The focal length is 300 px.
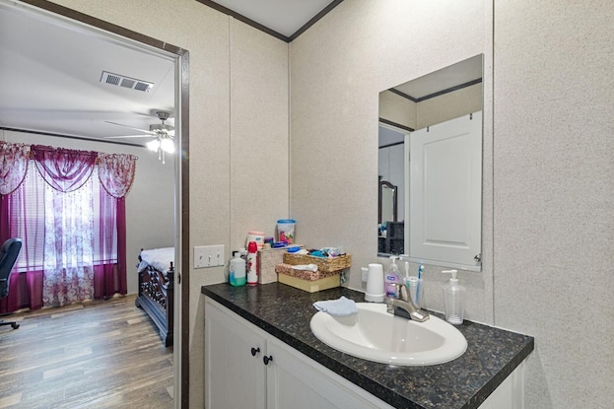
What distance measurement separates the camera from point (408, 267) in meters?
1.26

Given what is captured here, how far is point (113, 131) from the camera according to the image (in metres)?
3.99

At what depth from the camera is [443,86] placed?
1.19 m

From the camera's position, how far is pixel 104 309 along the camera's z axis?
3936 mm

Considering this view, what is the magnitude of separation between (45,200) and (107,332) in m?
2.09

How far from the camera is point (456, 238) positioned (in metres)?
1.15

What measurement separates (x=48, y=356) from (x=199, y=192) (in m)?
2.54

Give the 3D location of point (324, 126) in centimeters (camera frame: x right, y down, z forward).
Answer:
(10, -44, 169)

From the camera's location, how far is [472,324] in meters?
1.05

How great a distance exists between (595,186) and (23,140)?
5.49 metres

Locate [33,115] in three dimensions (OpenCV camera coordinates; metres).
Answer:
(-3.09, -1.00, 3.35)

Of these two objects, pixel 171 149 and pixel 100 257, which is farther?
pixel 100 257

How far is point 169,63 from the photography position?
2.24 metres

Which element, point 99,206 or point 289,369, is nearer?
point 289,369

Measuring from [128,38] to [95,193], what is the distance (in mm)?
3685

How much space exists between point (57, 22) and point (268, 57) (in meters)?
1.03

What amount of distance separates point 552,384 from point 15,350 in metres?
4.10

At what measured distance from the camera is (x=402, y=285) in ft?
3.75

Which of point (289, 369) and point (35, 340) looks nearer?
point (289, 369)

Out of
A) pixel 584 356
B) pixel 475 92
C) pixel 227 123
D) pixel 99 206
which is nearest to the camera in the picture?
pixel 584 356

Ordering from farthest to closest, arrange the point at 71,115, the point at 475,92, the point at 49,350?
the point at 71,115 > the point at 49,350 > the point at 475,92

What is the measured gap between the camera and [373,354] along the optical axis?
0.79m

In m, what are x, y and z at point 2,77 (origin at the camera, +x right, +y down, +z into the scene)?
(-2.45, -1.02, 2.40)
